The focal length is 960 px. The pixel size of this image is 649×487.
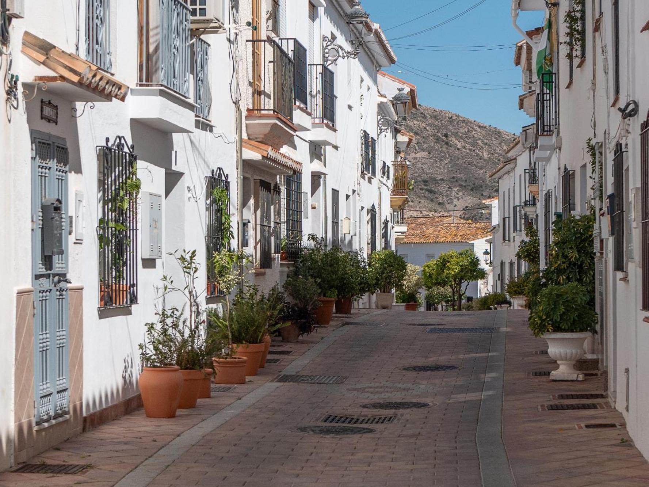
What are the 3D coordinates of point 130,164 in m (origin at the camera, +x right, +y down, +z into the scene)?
(-2.22, -0.91, 11.00)

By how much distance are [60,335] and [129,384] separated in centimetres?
230

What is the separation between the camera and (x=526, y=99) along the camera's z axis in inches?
1127

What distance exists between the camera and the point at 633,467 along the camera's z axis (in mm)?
7728

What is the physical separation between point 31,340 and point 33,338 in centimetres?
5

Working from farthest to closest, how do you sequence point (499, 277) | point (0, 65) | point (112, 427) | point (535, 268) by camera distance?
point (499, 277), point (535, 268), point (112, 427), point (0, 65)

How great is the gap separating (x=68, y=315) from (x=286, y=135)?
397 inches

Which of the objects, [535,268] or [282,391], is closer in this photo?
[282,391]

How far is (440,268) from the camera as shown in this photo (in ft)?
160

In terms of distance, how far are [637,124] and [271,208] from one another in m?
11.2

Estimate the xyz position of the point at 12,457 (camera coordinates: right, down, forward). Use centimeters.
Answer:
(-255, 175, 788)

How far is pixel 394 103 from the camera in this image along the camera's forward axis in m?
36.2

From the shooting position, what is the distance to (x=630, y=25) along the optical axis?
8873 millimetres

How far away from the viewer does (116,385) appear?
10528 mm

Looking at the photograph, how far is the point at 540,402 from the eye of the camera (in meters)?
11.4

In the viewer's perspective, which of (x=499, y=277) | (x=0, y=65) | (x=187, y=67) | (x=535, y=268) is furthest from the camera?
(x=499, y=277)

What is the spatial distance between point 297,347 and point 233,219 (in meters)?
2.98

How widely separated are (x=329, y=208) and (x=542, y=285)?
434 inches

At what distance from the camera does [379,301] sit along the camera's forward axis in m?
32.0

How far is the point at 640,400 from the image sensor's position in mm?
8257

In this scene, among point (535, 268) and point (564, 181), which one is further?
point (535, 268)

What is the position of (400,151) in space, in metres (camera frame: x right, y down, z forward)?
(3.57, -4.31, 45.02)
